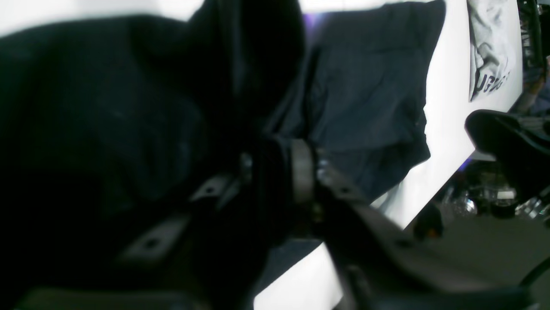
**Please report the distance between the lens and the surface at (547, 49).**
Around 823 mm.

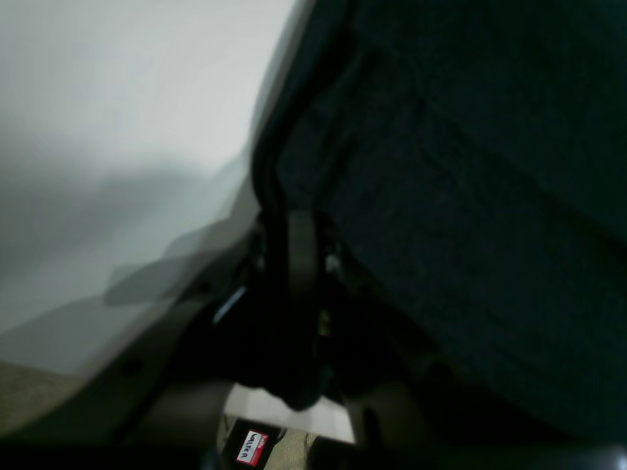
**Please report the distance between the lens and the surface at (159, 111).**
Around 110 mm.

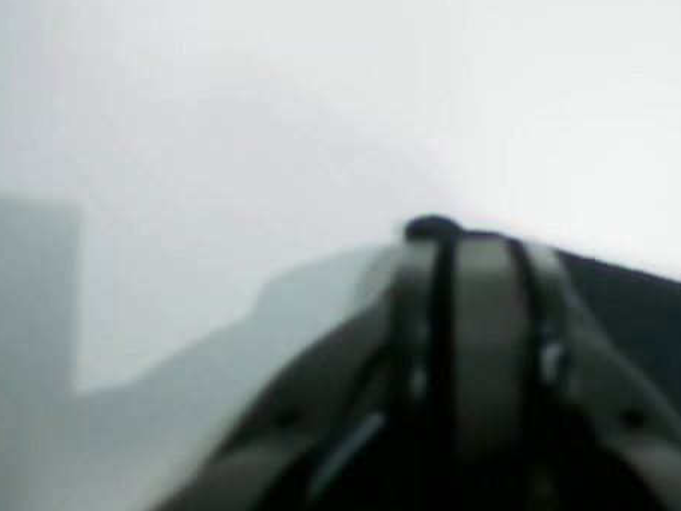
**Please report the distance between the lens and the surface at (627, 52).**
Around 131 mm.

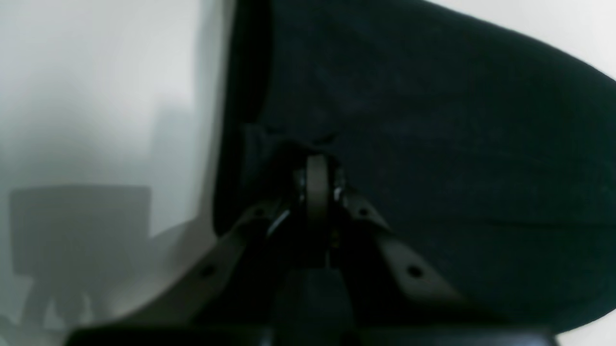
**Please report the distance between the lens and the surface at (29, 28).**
Around 100 mm.

